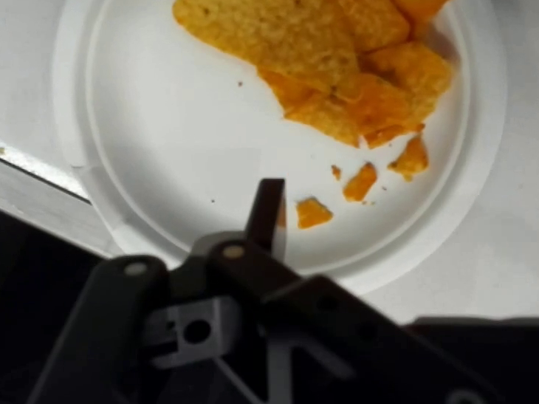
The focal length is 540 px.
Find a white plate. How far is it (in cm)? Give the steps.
Position in the image: (174, 137)
Edge pixels: (57, 40), (505, 105)
Apparent size = √((505 − 57)² + (105 − 40)²) = 453 px
Real size ≈ 15.6 cm
Depth = focal length × real size / apparent size = 540 × 15.6 / 453 = 18.6 cm
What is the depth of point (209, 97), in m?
0.19
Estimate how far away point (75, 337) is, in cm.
8.9
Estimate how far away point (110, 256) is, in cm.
20.5
